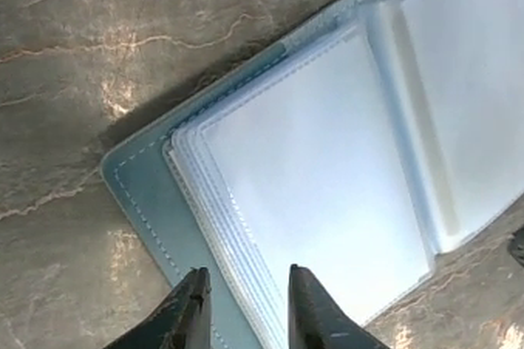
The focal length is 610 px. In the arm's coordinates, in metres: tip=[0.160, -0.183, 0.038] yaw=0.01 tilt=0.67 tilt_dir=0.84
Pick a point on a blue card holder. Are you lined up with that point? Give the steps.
Blue card holder: at (150, 189)
Where the gripper would land if lowered vertically: (205, 248)
Error right in the image ≈ -0.013 m
Error up in the image ≈ 0.019 m
Image right, in the arm's axes = (cos(yaw), sin(yaw)) = (cos(0.01), sin(0.01)) = (1.000, 0.010)
Image up, in the arm's axes = (-sin(yaw), cos(yaw)) = (-0.010, 1.000)
Move = error right × image right + error up × image up = -0.013 × (1.000, 0.010) + 0.019 × (-0.010, 1.000) = (-0.013, 0.019) m
New position = tip + move = (0.160, -0.183) + (-0.013, 0.019) = (0.147, -0.164) m
Length of the move = √((-0.013)² + 0.019²) = 0.023 m
Lined up (within 0.02 m)? 0.023 ≥ 0.02, so no
